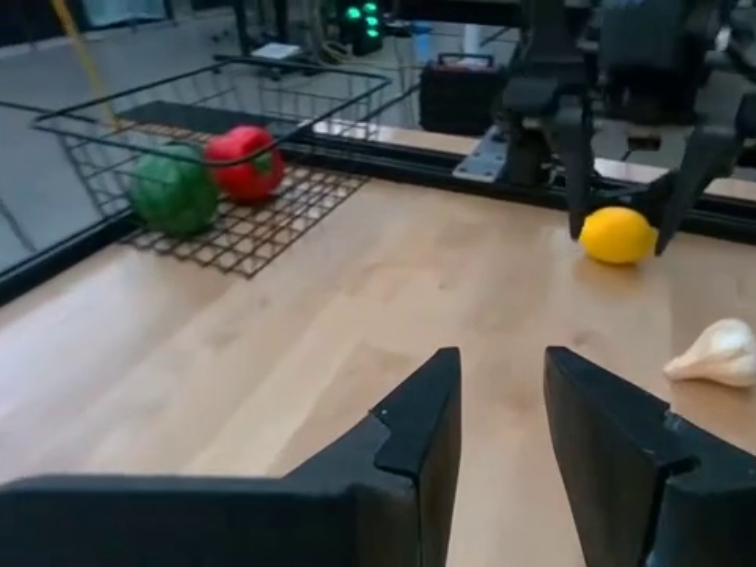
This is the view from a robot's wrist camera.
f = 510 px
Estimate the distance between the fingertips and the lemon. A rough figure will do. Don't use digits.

forty centimetres

